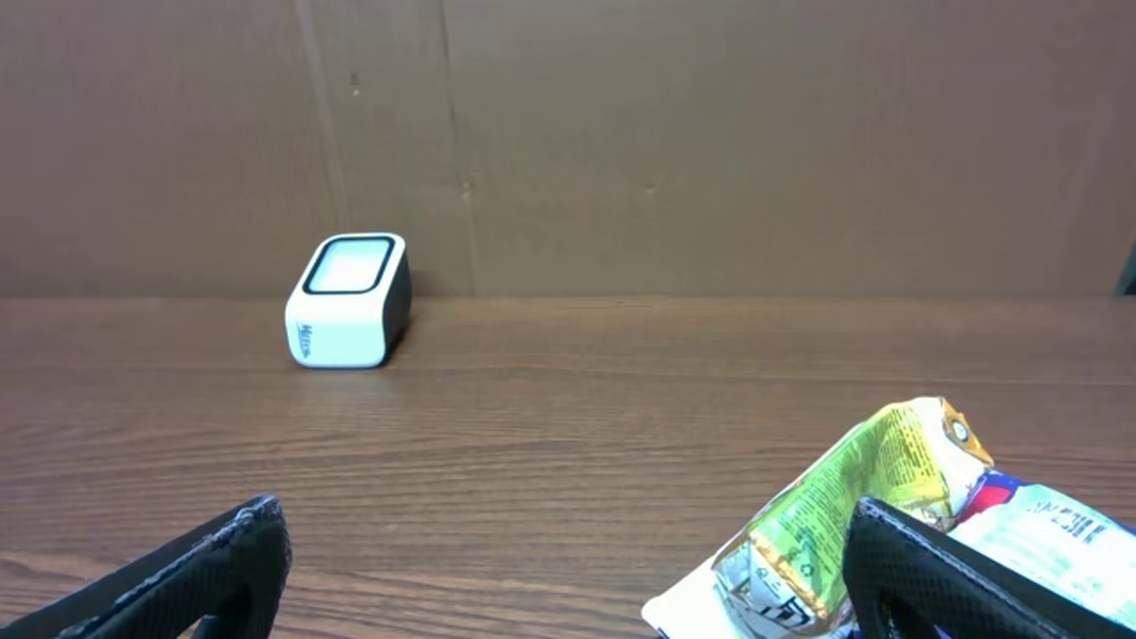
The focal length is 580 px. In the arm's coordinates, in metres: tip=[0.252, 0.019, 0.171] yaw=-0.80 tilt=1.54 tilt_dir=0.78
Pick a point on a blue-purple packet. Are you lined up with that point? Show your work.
Blue-purple packet: pixel (1051, 529)
Where the gripper would land if lowered straight down: below the picture
Error right in the picture ≈ 0.184 m
Error up in the picture ≈ 0.095 m
Picture right, in the arm's axes = (cos(yaw), sin(yaw)) = (cos(-0.80), sin(-0.80)) = (0.697, -0.717)
Picture up, in the arm's axes = (-sin(yaw), cos(yaw)) = (0.717, 0.697)
Move = error right · picture right + error up · picture up = 0.184 · (0.697, -0.717) + 0.095 · (0.717, 0.697) = (0.196, -0.066) m
New position = tip + move = (0.252, 0.019) + (0.196, -0.066) = (0.448, -0.047) m
Distance to move = √(0.196² + (-0.066)²) = 0.207 m
Lined up (within 0.02 m)? 0.207 ≥ 0.02, so no
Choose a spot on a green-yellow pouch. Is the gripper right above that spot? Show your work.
Green-yellow pouch: pixel (815, 515)
Where the gripper would land if lowered straight down: below the picture
Error right in the picture ≈ 0.091 m
Error up in the picture ≈ 0.092 m
Picture right, in the arm's axes = (cos(yaw), sin(yaw)) = (cos(-0.80), sin(-0.80)) = (0.697, -0.717)
Picture up, in the arm's axes = (-sin(yaw), cos(yaw)) = (0.717, 0.697)
Move = error right · picture right + error up · picture up = 0.091 · (0.697, -0.717) + 0.092 · (0.717, 0.697) = (0.129, -0.001) m
New position = tip + move = (0.252, 0.019) + (0.129, -0.001) = (0.381, 0.018) m
Distance to move = √(0.129² + (-0.001)²) = 0.129 m
Lined up (within 0.02 m)? 0.129 ≥ 0.02, so no
